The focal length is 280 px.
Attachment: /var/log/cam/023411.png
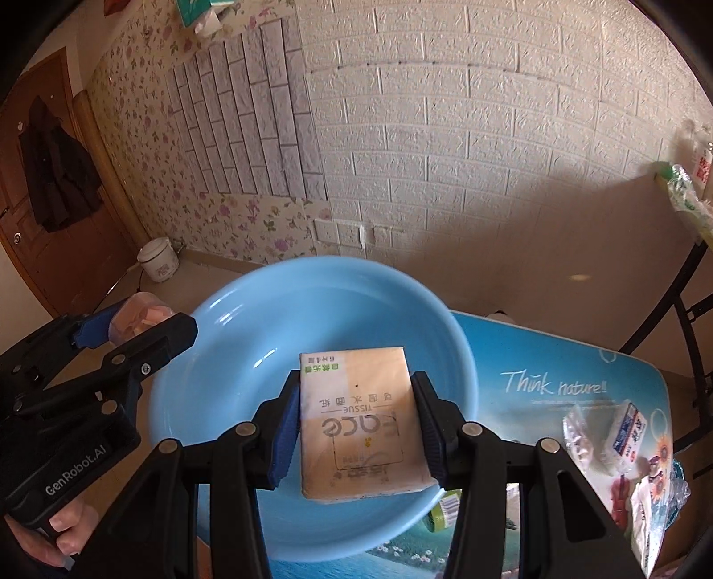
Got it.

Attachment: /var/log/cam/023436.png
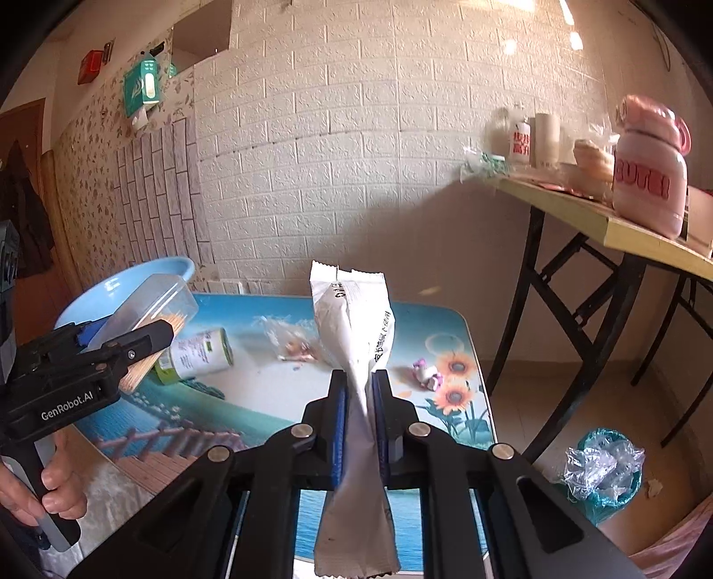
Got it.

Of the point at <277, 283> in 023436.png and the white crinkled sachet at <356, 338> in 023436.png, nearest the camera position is the white crinkled sachet at <356, 338> in 023436.png.
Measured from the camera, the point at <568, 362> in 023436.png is 865 millimeters away.
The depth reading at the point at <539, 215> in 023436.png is 541 millimeters.
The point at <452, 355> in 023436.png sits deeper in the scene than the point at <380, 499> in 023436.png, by 233 millimeters.
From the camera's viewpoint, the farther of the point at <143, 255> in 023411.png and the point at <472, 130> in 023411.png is the point at <143, 255> in 023411.png.
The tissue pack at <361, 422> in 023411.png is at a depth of 95 millimeters.
